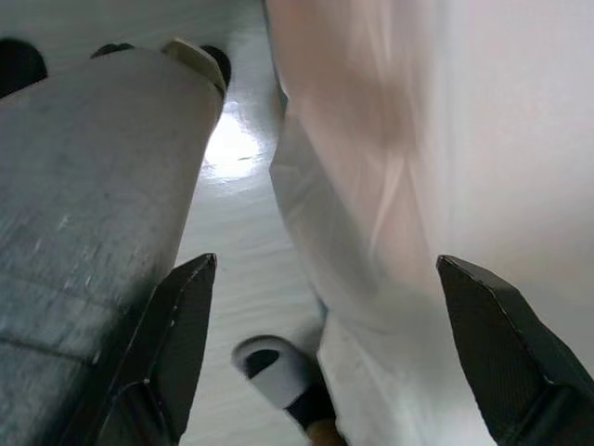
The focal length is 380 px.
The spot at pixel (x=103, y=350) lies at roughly 7.5 cm from the camera.
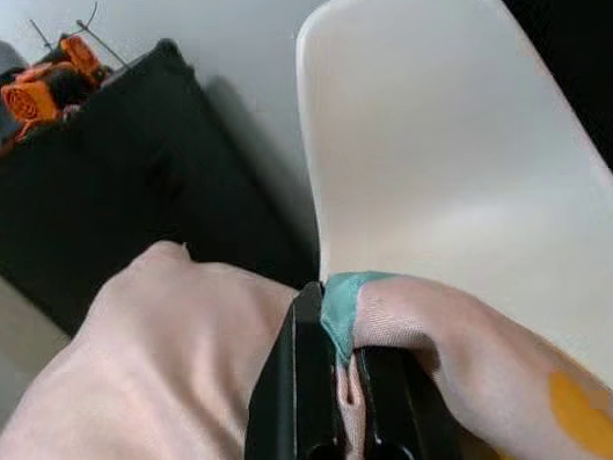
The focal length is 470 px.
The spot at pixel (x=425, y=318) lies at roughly 7.6 cm from the camera.
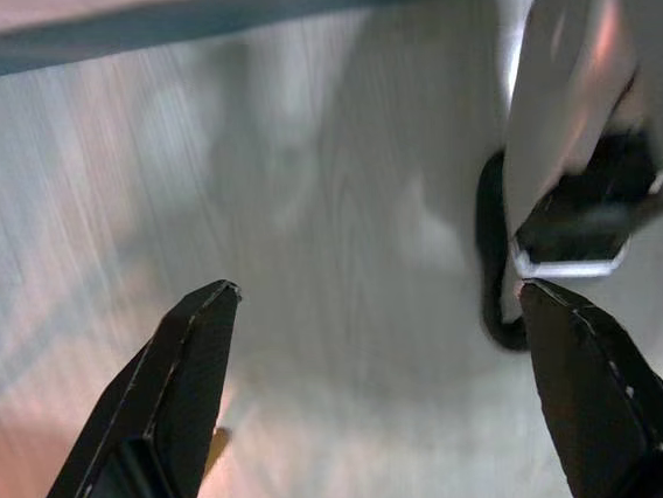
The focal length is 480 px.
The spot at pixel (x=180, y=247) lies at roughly 51.7 cm from the camera.
